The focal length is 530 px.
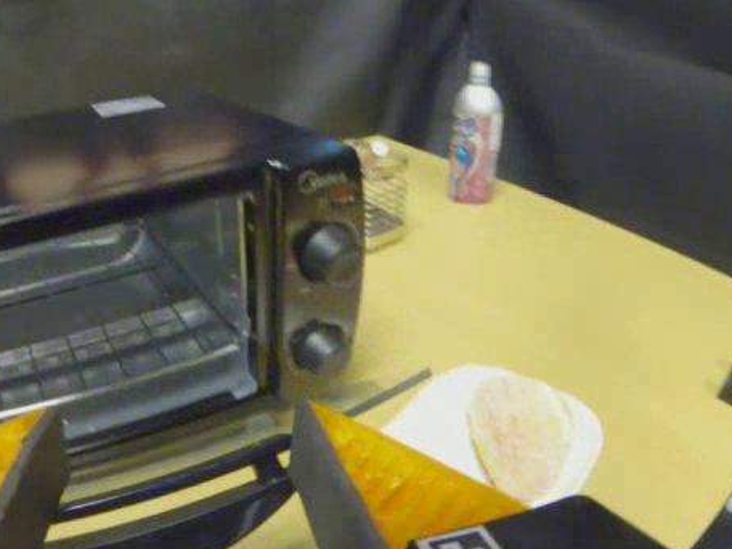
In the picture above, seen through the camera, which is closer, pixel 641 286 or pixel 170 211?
pixel 170 211

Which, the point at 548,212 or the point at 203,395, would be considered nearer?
the point at 203,395

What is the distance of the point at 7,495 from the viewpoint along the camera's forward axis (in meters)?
0.08

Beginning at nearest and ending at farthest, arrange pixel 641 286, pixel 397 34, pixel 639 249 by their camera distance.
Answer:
pixel 641 286
pixel 639 249
pixel 397 34

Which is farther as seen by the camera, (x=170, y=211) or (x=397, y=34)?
(x=397, y=34)

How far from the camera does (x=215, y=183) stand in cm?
22.3

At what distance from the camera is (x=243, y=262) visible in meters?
0.27

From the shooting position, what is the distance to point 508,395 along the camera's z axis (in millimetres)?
351

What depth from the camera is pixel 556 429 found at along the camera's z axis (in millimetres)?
320

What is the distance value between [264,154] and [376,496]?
7.43 inches

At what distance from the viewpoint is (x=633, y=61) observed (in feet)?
2.67

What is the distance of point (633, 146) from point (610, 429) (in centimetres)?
75.8

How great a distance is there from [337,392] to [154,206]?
21.7cm

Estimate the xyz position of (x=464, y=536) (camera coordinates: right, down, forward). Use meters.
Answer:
(0.021, 0.052, 0.081)

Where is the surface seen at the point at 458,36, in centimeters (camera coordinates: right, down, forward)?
(21.4, -51.8, 93.4)

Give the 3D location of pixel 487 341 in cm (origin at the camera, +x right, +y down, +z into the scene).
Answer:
(10.1, 6.3, 42.1)

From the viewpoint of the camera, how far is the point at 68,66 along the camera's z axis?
0.52 metres

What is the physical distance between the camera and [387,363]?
15.62 inches

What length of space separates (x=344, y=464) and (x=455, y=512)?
32mm

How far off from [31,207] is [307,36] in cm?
65.9

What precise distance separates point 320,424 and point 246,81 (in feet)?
2.22

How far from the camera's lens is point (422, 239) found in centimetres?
57.1

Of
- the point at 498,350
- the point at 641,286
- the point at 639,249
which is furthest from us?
the point at 639,249
